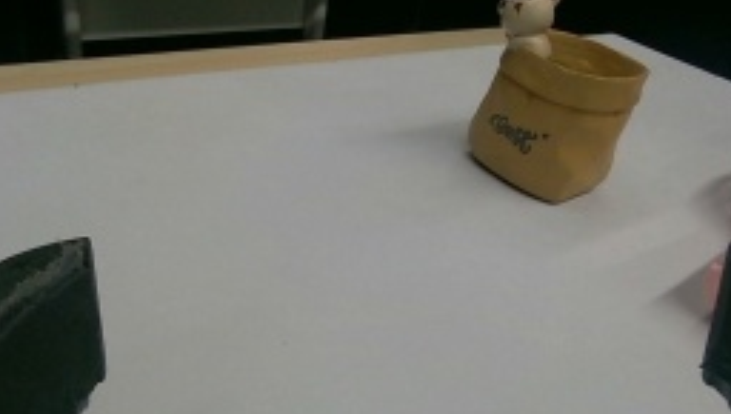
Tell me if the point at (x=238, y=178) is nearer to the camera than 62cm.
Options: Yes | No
Yes

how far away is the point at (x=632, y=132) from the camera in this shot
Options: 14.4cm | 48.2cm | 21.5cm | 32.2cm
48.2cm

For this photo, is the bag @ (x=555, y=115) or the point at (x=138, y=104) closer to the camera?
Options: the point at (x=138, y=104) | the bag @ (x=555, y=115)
the bag @ (x=555, y=115)

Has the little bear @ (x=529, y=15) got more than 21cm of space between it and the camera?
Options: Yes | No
Yes

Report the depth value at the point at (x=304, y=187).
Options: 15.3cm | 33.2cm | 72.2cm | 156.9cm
33.2cm

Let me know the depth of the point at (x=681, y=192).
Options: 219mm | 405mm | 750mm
405mm

